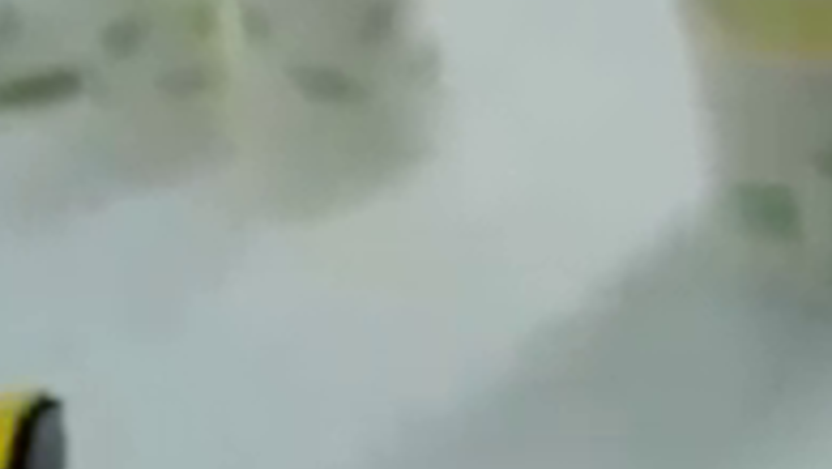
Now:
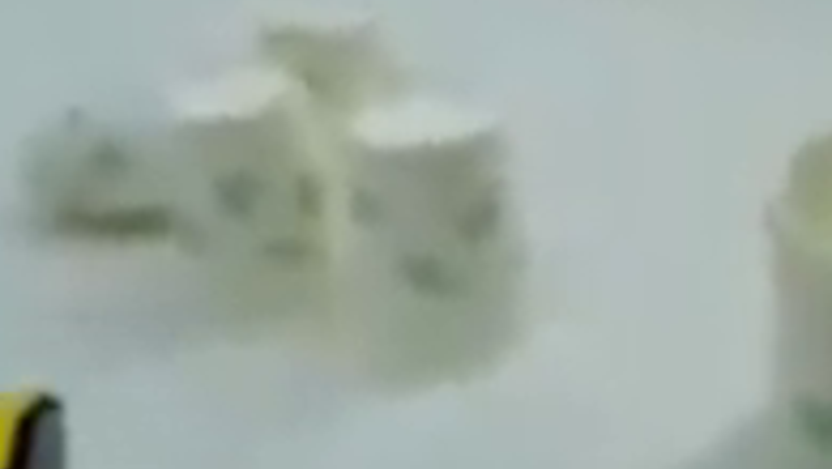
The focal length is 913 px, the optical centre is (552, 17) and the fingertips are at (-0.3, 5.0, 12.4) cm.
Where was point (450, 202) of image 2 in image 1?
[341, 7]
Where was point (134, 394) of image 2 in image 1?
[53, 262]
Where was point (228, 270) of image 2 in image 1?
[130, 116]
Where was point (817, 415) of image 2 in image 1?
[757, 203]
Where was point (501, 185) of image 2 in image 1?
out of view
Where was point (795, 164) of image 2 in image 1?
out of view
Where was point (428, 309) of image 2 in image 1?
[328, 122]
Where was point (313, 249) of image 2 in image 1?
[210, 77]
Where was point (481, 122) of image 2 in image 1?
out of view
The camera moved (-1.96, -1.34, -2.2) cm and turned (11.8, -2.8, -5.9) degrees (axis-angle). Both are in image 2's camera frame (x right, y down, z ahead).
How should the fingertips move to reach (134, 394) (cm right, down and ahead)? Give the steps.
Match in image 1: (53, 262)
Lens distortion: too large to triangulate
Estimated depth ≈ 27.0 cm
Right of the camera ≈ -14.4 cm
Down from the camera ≈ 13.0 cm
Offset = (right, down, depth) − fingertips = (-14.4, 13.0, 27.0) − (-0.3, 5.0, 12.4) = (-14.1, 8.0, 14.6) cm
Between the fingers? no
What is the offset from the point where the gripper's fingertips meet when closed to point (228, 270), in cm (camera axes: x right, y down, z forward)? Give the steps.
Match in image 1: (130, 116)
Lens distortion: too large to triangulate
Estimated depth ≈ 29.9 cm
Right of the camera ≈ -11.4 cm
Down from the camera ≈ 9.0 cm
Offset = (right, down, depth) − fingertips = (-11.4, 9.0, 29.9) − (-0.3, 5.0, 12.4) = (-11.1, 4.0, 17.5) cm
Between the fingers? no
